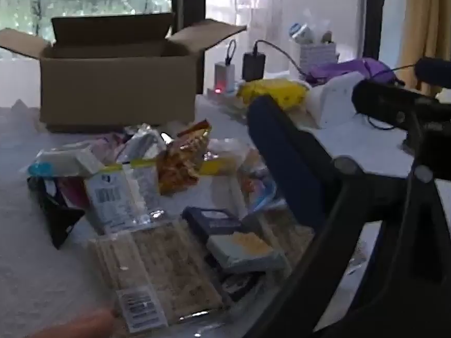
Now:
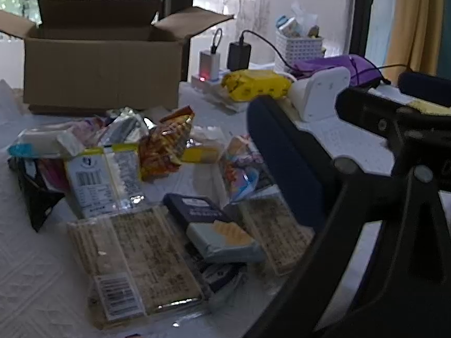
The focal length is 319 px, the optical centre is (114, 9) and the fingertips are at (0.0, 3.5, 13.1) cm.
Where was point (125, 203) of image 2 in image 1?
[145, 218]
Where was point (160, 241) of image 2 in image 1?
[180, 254]
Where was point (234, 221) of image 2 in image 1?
[252, 231]
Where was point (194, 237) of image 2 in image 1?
[213, 249]
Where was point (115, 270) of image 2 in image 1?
[136, 284]
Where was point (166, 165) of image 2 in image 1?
[184, 178]
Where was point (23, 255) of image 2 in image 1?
[44, 272]
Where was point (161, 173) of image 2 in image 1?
[180, 187]
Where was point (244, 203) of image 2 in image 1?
[262, 213]
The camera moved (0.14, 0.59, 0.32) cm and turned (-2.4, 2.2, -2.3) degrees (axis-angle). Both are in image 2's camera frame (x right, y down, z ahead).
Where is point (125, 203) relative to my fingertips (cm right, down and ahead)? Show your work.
Match in image 1: (145, 218)
Lens distortion: too large to triangulate
Depth ~ 27.1 cm
Right of the camera ~ 1.1 cm
Down from the camera ~ 19.1 cm
From the fingertips = (right, down, depth) - fingertips = (1.1, 19.1, 27.1) - (0.0, 3.5, 13.1) = (1.1, 15.6, 14.0) cm
Would the fingertips close on that exact spot? no
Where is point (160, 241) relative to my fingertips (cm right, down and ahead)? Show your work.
Match in image 1: (180, 254)
Lens distortion: too large to triangulate
Depth ~ 20.9 cm
Right of the camera ~ 3.8 cm
Down from the camera ~ 19.1 cm
From the fingertips = (right, down, depth) - fingertips = (3.8, 19.1, 20.9) - (0.0, 3.5, 13.1) = (3.8, 15.6, 7.8) cm
Would the fingertips close on that exact spot? no
